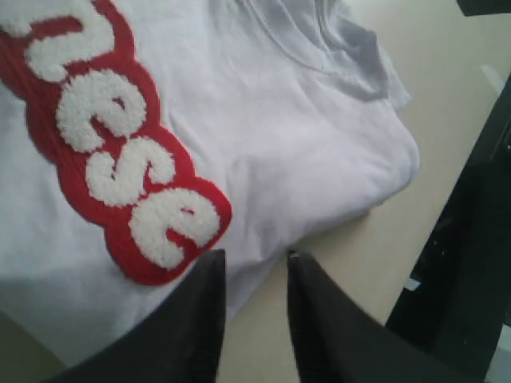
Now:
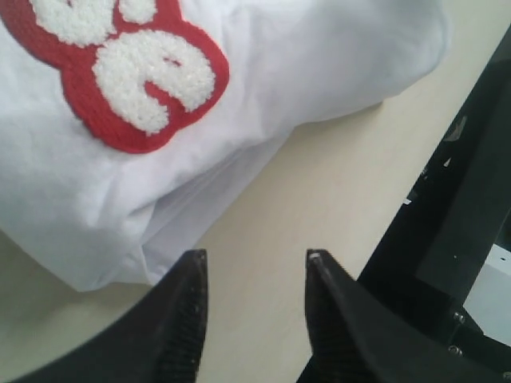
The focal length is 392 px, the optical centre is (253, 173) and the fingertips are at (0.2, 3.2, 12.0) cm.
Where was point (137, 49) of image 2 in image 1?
[162, 205]
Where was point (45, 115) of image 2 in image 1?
[93, 264]
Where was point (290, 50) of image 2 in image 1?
[280, 186]
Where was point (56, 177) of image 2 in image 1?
[97, 312]
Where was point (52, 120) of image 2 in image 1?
[97, 268]
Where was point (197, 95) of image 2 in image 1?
[206, 234]
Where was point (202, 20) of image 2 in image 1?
[210, 173]
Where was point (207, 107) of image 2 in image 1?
[214, 242]
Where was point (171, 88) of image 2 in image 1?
[186, 232]
